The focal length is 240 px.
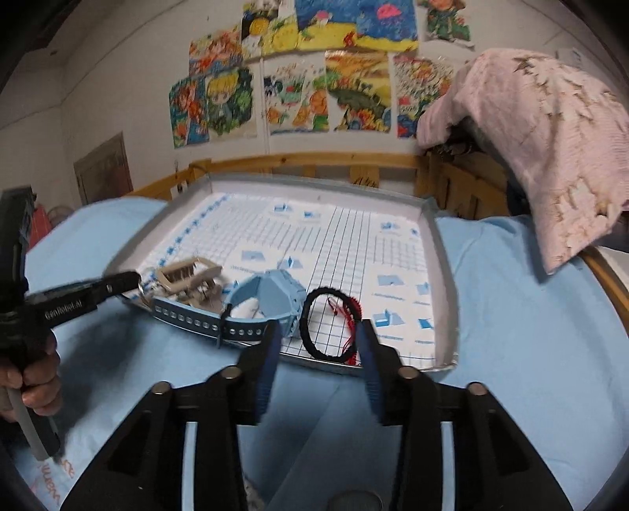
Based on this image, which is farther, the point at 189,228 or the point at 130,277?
the point at 189,228

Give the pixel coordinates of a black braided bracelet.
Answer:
[314, 330]

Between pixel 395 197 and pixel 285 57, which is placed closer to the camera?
pixel 395 197

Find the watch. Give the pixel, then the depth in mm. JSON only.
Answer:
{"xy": [271, 298], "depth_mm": 183}

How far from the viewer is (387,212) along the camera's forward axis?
329 millimetres

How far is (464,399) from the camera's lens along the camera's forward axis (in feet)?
0.203

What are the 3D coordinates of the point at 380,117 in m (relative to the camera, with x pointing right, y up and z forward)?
(0.260, 0.595, 0.819)

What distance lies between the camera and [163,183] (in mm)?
800

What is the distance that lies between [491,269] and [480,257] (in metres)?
0.022

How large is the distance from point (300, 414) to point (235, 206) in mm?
292

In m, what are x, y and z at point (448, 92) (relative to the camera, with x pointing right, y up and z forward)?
(0.379, 0.495, 0.480)

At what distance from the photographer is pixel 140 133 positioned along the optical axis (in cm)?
98.1

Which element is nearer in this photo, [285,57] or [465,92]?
[465,92]

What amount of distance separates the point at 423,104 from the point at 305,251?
911mm

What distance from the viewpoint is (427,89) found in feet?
2.306

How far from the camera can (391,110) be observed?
792mm

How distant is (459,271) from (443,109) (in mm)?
603

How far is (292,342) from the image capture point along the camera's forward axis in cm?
18.1

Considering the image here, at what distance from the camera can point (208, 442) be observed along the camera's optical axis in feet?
0.149
